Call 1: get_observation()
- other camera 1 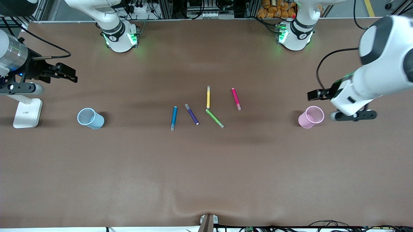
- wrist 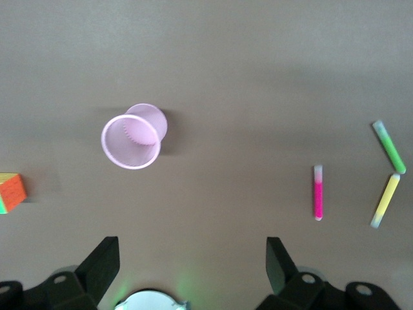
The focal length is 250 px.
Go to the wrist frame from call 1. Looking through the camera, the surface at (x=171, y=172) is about 20 inches away.
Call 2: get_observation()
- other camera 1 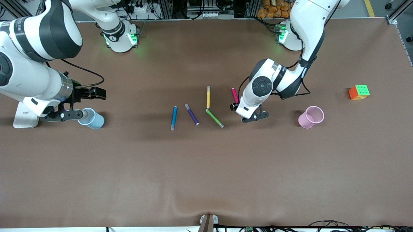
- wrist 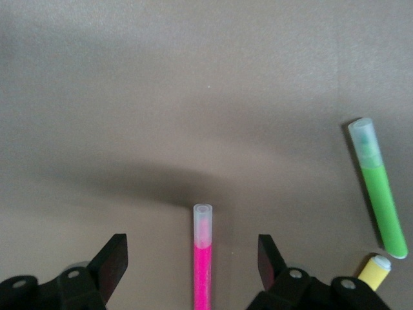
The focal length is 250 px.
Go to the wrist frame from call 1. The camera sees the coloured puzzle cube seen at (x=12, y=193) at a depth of 20 inches.
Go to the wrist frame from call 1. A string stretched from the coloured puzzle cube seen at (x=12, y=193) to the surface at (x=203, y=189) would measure 15 inches.
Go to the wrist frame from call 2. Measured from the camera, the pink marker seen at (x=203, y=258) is 9 inches away.
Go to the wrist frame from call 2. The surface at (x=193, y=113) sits 7 inches from the camera.
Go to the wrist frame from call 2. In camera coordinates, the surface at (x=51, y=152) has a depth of 8 inches.
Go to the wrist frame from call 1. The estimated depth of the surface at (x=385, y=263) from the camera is 24 inches.
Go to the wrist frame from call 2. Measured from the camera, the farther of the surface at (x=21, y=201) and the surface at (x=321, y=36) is the surface at (x=21, y=201).
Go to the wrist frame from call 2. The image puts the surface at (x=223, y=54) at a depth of 7 inches.
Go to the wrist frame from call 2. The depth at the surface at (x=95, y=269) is 5 inches.
